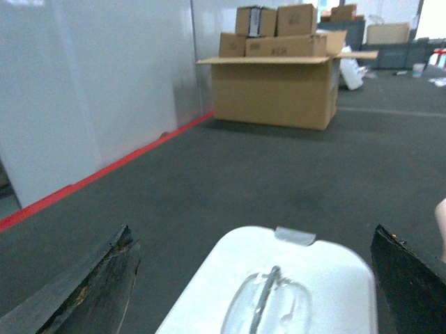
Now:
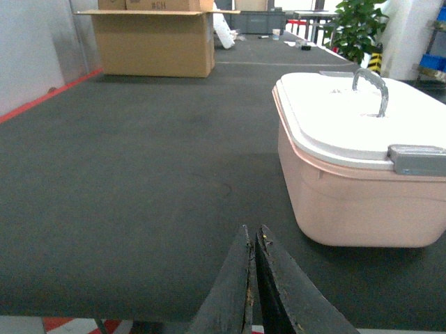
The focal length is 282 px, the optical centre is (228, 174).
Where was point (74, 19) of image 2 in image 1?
[196, 67]
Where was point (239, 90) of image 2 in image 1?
[365, 153]
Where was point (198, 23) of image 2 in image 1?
[322, 70]
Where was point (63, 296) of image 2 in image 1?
out of view
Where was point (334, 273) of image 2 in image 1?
out of view
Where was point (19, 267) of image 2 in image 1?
out of view
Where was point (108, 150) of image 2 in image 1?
[188, 233]
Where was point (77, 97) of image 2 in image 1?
[182, 146]
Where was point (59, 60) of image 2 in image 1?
[176, 106]
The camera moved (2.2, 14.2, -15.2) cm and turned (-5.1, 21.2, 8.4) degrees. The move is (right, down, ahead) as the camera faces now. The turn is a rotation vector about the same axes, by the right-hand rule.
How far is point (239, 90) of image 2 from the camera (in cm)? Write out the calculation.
Match in image 1: (365, 153)
Lens distortion: small
With the camera's turn undone = (365, 153) rotated by (5.1, -21.2, -8.4) degrees = (247, 120)
Shift in y = 120 - 90 = 30 px
Pixels from centre = 120 - 174 = -54 px
Depth = (focal length * move down - pixels from centre * move ahead) / shift = (282 * 14.2 - (-54) * (-15.2)) / 30 = (4004.4 - 820.8) / 30 = 3183.6 / 30 = 106.1 cm
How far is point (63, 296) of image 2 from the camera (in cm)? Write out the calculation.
Match in image 1: out of view, so can't triangulate
Estimated depth ~ 34.5 cm
